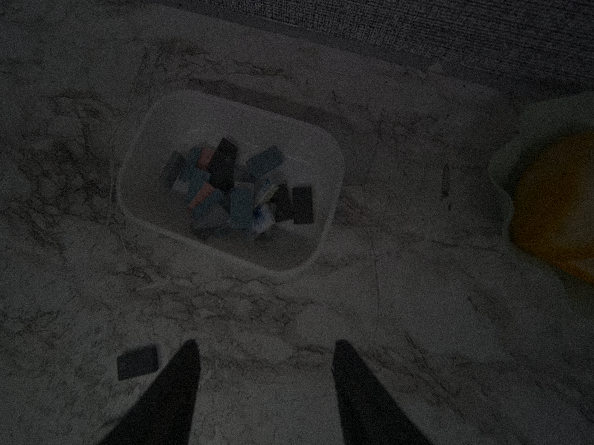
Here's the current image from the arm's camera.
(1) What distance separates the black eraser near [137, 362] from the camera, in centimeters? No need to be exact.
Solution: Approximately 28 cm.
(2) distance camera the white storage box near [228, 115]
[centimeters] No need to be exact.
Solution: Approximately 31 cm.
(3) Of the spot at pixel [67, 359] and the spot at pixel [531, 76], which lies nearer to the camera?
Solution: The spot at pixel [67, 359].
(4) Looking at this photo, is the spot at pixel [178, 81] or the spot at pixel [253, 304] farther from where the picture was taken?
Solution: The spot at pixel [178, 81].
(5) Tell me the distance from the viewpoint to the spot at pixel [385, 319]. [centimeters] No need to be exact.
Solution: Approximately 32 cm.
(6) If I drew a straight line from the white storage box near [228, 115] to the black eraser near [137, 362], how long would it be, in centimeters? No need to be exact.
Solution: Approximately 31 cm.
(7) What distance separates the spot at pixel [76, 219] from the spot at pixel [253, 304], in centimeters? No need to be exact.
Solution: Approximately 28 cm.
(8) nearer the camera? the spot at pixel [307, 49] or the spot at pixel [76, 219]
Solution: The spot at pixel [76, 219].
